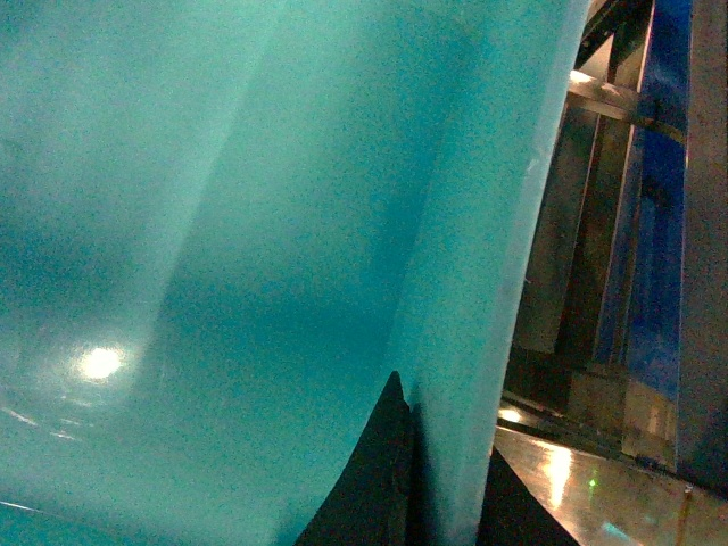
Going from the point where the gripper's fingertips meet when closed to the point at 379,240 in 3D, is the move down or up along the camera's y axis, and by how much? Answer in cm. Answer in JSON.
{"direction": "up", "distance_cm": 3.8}

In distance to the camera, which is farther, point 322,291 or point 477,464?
point 322,291

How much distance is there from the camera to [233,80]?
0.176 meters

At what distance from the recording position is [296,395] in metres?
0.156

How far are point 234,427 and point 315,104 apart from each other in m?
0.122

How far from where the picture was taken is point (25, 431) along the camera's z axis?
146 millimetres

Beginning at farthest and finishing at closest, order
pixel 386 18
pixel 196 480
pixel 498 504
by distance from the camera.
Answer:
pixel 386 18
pixel 196 480
pixel 498 504

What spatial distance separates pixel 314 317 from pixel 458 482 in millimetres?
103

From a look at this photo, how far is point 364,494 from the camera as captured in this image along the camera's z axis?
6.6 cm

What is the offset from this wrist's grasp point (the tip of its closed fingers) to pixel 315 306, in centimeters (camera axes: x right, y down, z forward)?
(-3.0, -1.4, 6.2)

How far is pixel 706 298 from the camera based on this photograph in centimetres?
22.5

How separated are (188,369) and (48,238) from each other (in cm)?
6.9

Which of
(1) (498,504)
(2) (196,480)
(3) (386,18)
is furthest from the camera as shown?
(3) (386,18)

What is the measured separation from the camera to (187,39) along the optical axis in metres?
0.182

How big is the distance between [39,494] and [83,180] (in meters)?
0.106

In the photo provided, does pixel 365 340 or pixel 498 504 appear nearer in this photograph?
pixel 498 504

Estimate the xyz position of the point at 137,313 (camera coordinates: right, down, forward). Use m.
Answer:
(-0.082, 0.011, 0.157)

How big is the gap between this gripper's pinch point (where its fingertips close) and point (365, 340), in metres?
0.062

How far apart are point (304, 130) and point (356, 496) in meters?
0.142

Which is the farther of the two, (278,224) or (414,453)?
(278,224)

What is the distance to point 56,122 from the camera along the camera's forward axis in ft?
0.555

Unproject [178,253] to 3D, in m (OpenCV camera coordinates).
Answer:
(-0.070, -0.010, 0.163)

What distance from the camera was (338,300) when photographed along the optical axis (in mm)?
165

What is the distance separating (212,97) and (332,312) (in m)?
0.094

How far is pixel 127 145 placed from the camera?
168 millimetres

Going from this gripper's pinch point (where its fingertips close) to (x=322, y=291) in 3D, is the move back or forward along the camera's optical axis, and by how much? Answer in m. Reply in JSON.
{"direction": "forward", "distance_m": 0.063}

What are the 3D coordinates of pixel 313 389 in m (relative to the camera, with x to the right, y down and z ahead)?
(-0.021, 0.037, 0.157)
